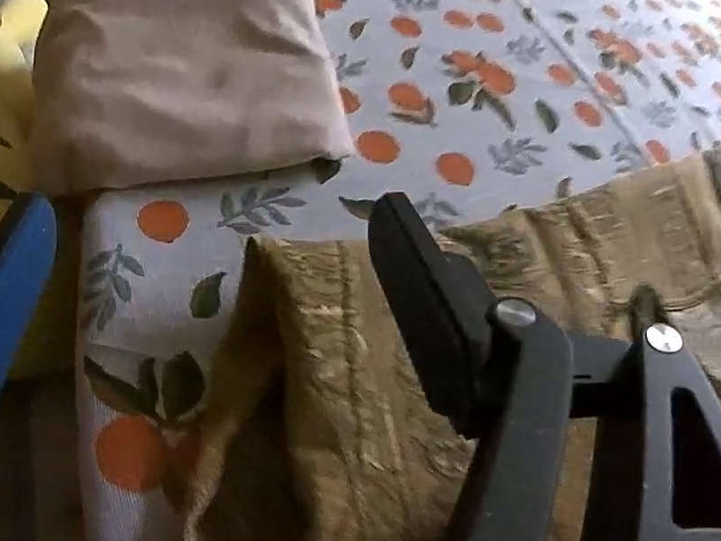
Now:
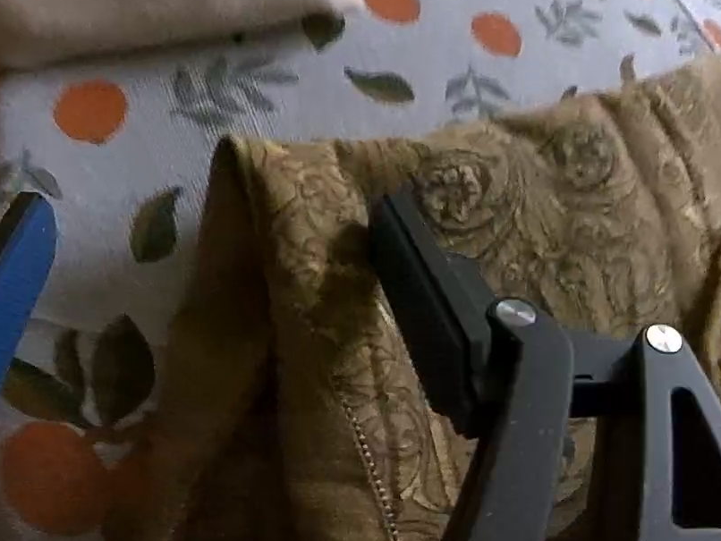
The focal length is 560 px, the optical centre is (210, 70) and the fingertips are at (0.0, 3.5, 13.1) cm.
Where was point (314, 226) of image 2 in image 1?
[306, 286]
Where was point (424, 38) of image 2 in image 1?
[399, 173]
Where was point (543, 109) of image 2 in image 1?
[481, 222]
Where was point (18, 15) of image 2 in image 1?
[112, 152]
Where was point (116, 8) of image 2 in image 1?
[181, 151]
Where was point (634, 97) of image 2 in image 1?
[553, 211]
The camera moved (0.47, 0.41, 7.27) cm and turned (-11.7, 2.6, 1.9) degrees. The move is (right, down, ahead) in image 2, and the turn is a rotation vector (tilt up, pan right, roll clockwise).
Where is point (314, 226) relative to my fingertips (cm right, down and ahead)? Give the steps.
Same point in image 1: (306, 286)
Lens distortion: too large to triangulate
Depth by eye ≈ 10.5 cm
Right of the camera = (x - centre x) · depth / focal length = (314 - 210) · 10.5 / 560 = 1.9 cm
Down from the camera = (y - centre y) · depth / focal length = (226 - 70) · 10.5 / 560 = 2.9 cm
From the fingertips = (right, down, depth) - fingertips = (1.9, 2.9, 10.5) - (0.0, 3.5, 13.1) = (1.9, -0.6, -2.6) cm
Between the fingers? maybe
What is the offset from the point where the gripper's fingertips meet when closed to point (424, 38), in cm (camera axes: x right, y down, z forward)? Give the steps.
Same point in image 1: (399, 173)
Lens distortion: small
Without the rotation = (399, 173) rotated by (11.7, -2.6, -1.9) degrees = (370, 51)
Shift in x = 370 - 424 = -54 px
Pixels from centre = 370 - 210 = 160 px
Depth = (focal length · move right - pixels from centre · move ahead) / shift = (560 · 0.47 - 160 · 7.27) / (-54) = (263.2 - 1163.2) / (-54) = -900 / (-54) = 16.7 cm
Right of the camera ≈ 6.7 cm
Down from the camera ≈ -1.0 cm
From the fingertips = (right, down, depth) - fingertips = (6.7, -1.0, 16.7) - (0.0, 3.5, 13.1) = (6.7, -4.5, 3.6) cm
Between the fingers? no
